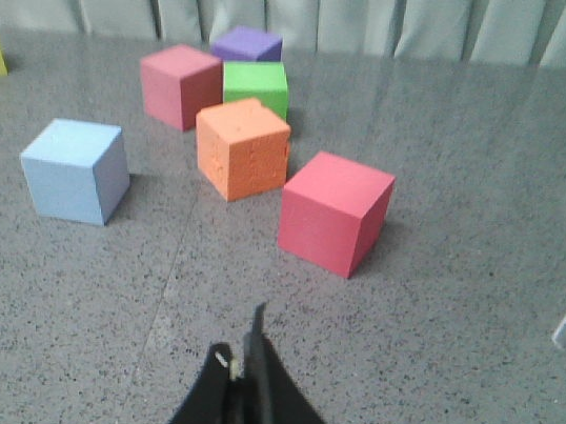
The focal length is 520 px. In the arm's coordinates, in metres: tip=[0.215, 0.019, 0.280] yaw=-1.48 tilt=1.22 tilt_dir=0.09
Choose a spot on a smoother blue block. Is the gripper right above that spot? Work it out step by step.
Smoother blue block: at (75, 169)
Going straight down, the gripper lands: below the picture
Offset right in the picture ≈ -0.125 m
Offset up in the picture ≈ 0.265 m
Picture right, in the arm's axes = (cos(yaw), sin(yaw)) = (cos(-1.48), sin(-1.48)) = (0.091, -0.996)
Picture up, in the arm's axes = (-sin(yaw), cos(yaw)) = (0.996, 0.091)
Move = offset right × picture right + offset up × picture up = -0.125 × (0.091, -0.996) + 0.265 × (0.996, 0.091) = (0.253, 0.149) m
New position = tip + move = (0.215, 0.019) + (0.253, 0.149) = (0.468, 0.168) m
Distance to move = √(0.253² + 0.149²) = 0.294 m
Lined up (within 0.02 m)? 0.294 ≥ 0.02, so no
